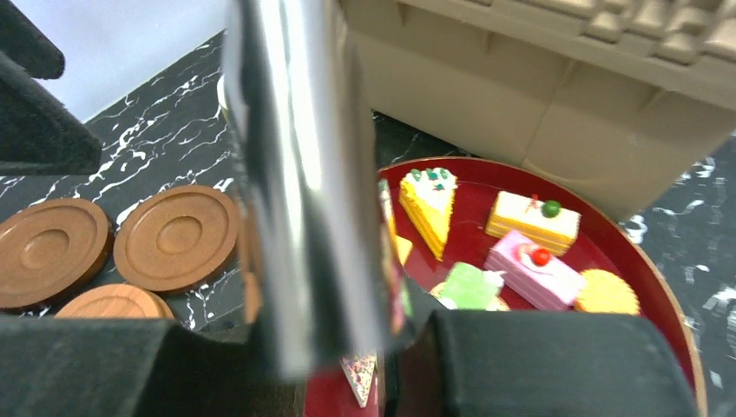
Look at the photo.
Between the spot at [131, 165] and the spot at [203, 239], the nearer to the camera turns out to be the spot at [203, 239].
The spot at [683, 23] has a depth from the camera of 198 millimeters.
The spot at [548, 27] has a depth from the camera of 231 millimeters.
From the lens, the spot at [28, 167] is about 107 millimeters away.
The vector from the spot at [719, 63] to the spot at [683, 23] has a length of 28 millimeters.
The distance separating the spot at [131, 165] and the spot at [548, 27] is roughly 403 millimeters.
